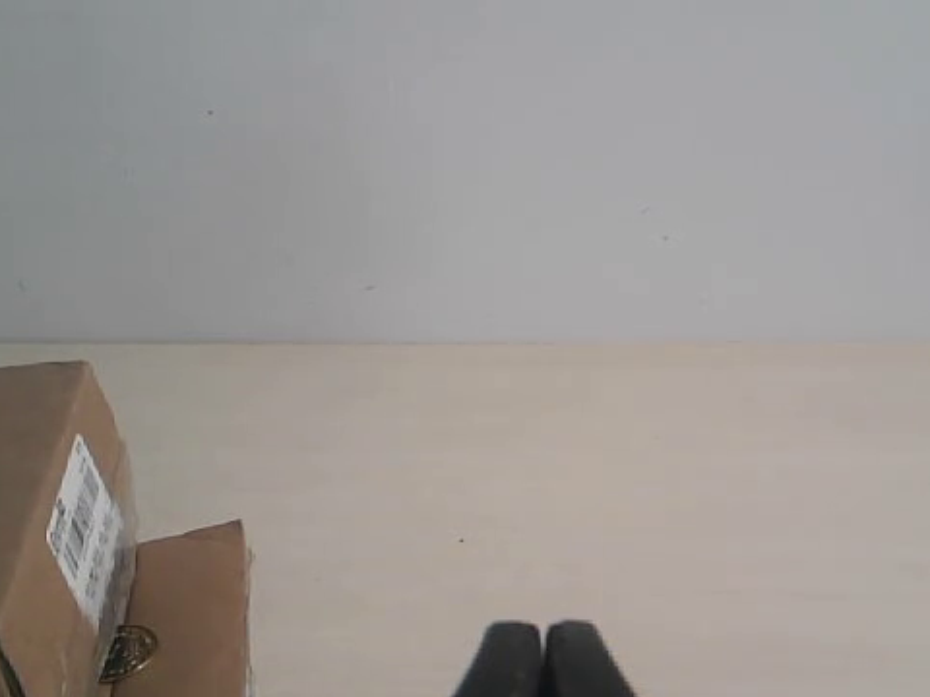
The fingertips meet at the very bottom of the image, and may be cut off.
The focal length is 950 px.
Query: Identify whether the box at (30, 556) is left or right of the gripper in the image. Reply in plain English.
Result: Compared with the jaws, the box at (30, 556) is off to the left.
Query: Project the fingertip-to-box at (30, 556) vector onto the approach axis: how long is it (mm)? Reply in plain English.
Result: The fingertips would come level with the box at (30, 556) after a forward move of 168 mm.
Query: Is the white label leftwards compared to the claw? True or false?
Result: true
Query: Suppose you drive the end effector forward by 400 mm. Would you still come up short of the white label? True or false?
Result: false
